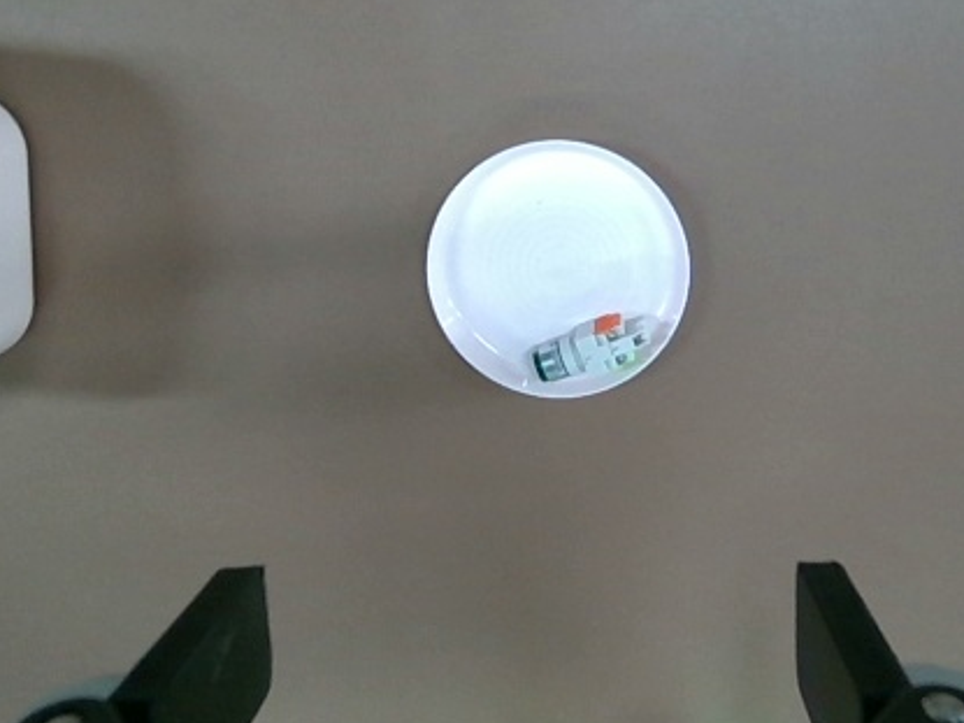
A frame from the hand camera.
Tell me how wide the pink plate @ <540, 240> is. 18.6 cm.
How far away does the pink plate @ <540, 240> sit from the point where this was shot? 64.1 cm.
